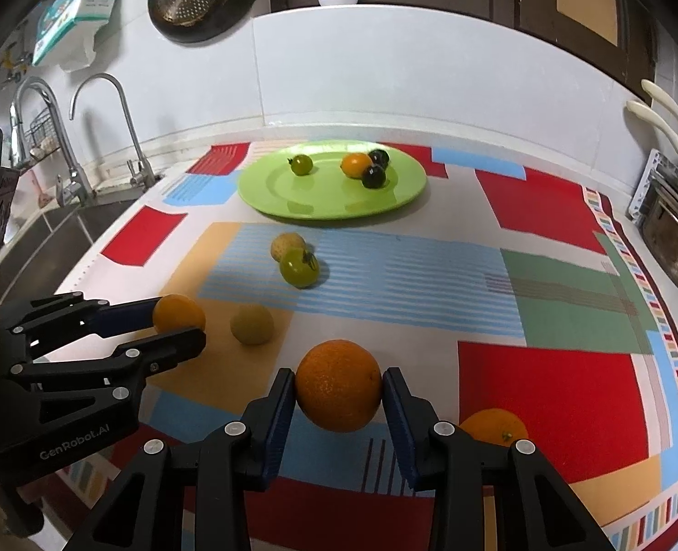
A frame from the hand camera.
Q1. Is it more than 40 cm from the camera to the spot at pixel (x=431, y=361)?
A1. nope

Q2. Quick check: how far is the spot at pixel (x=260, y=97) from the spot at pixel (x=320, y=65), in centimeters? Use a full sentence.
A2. The real-world distance between the spot at pixel (x=260, y=97) and the spot at pixel (x=320, y=65) is approximately 11.4 cm.

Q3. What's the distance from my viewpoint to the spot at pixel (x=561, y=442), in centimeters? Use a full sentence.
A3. Looking through the camera, the spot at pixel (x=561, y=442) is about 10.9 cm away.

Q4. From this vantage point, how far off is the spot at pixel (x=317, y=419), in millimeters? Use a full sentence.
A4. The z-distance from the camera to the spot at pixel (x=317, y=419) is 103 mm.

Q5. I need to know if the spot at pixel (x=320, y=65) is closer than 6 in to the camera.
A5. nope

